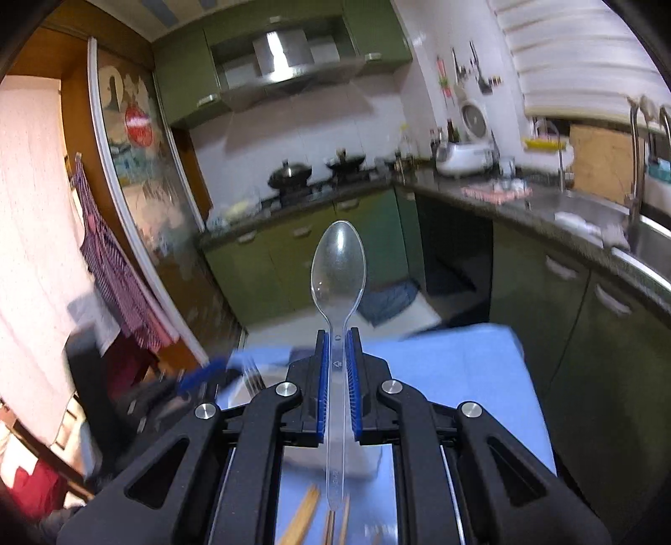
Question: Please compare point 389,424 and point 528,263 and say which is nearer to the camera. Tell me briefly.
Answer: Point 389,424 is in front.

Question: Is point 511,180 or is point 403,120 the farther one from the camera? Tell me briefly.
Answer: That's point 403,120.

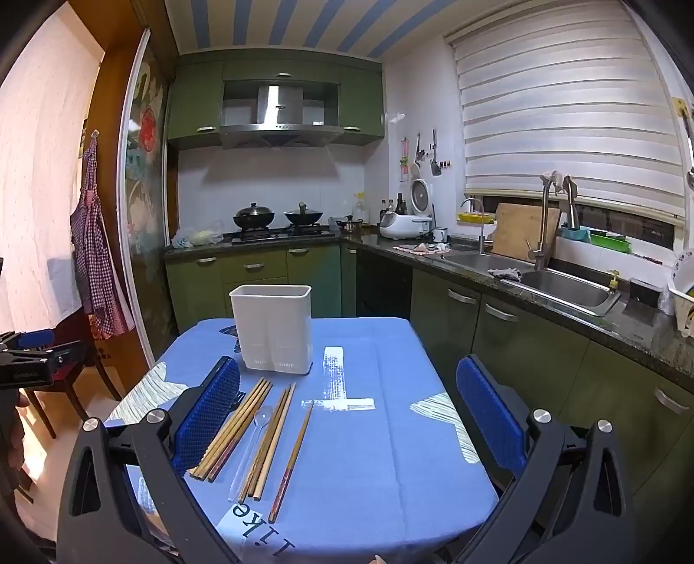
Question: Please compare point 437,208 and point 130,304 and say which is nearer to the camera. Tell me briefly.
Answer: Point 130,304 is in front.

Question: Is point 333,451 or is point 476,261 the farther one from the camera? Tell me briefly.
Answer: That's point 476,261.

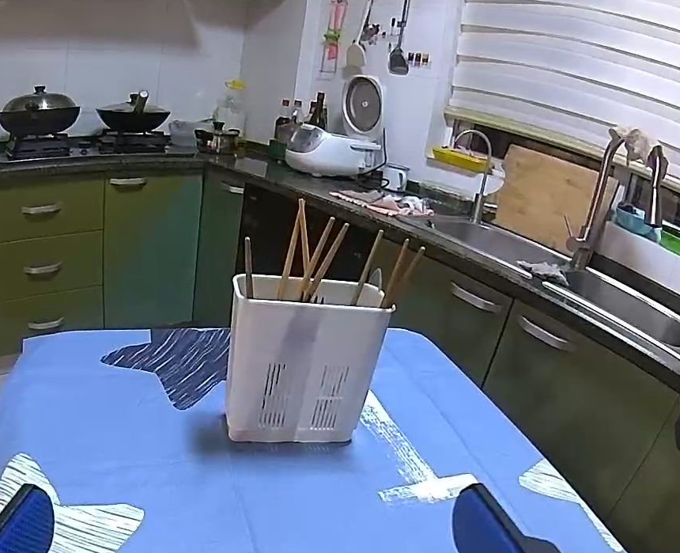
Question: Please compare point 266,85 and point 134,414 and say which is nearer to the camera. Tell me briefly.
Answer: Point 134,414 is in front.

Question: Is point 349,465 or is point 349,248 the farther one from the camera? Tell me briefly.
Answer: That's point 349,248.

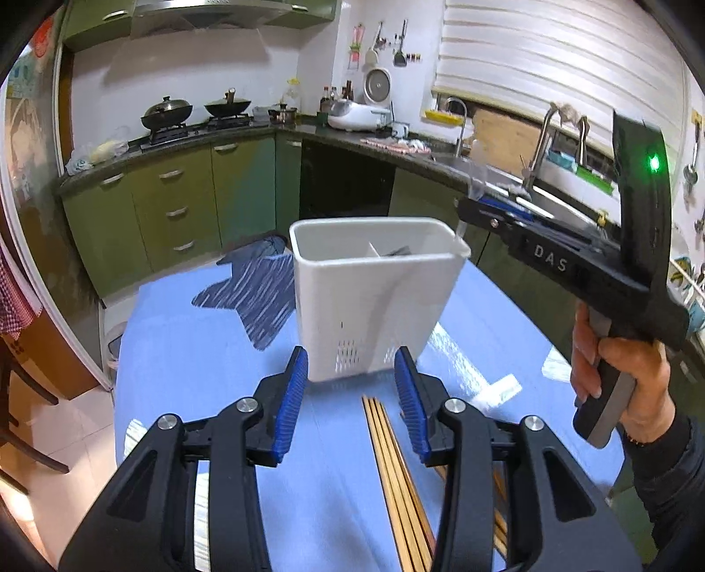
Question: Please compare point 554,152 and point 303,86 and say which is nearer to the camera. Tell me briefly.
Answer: Point 554,152 is in front.

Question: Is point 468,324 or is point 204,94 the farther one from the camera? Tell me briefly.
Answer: That's point 204,94.

